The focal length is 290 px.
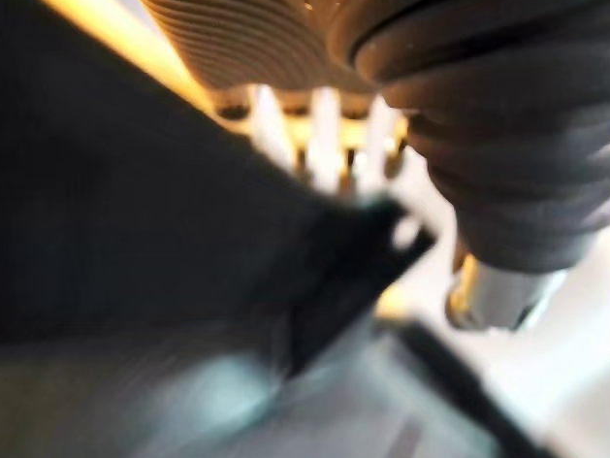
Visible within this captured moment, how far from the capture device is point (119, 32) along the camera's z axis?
0.235 feet

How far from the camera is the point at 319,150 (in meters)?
0.130

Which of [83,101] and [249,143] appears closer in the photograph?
[83,101]

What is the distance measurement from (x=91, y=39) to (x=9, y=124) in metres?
0.026

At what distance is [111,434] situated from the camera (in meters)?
0.080

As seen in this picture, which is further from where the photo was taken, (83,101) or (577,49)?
(83,101)

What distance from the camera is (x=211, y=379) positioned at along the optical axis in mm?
101

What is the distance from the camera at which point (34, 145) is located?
66mm

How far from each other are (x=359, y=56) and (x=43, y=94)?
0.068m

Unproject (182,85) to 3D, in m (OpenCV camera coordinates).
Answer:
(-0.032, -0.038, 0.080)

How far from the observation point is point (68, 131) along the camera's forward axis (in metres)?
0.070

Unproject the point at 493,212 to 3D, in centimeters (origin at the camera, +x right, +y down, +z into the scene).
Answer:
(4.2, -0.4, 6.5)

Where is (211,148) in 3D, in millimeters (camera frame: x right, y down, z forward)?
(-28, -24, 90)

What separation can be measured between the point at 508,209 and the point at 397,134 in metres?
0.037

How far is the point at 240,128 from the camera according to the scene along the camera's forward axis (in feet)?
0.308

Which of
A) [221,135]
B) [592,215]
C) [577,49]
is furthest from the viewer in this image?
[221,135]

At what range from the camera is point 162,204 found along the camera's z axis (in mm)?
85

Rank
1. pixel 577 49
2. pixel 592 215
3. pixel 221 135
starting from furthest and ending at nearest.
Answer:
pixel 221 135
pixel 592 215
pixel 577 49

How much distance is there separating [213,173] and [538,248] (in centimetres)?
9.0

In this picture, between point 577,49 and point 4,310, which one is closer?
point 577,49

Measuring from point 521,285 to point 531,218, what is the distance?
0.100ft

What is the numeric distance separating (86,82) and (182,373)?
3.36 inches

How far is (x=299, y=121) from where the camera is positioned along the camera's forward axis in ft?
0.278
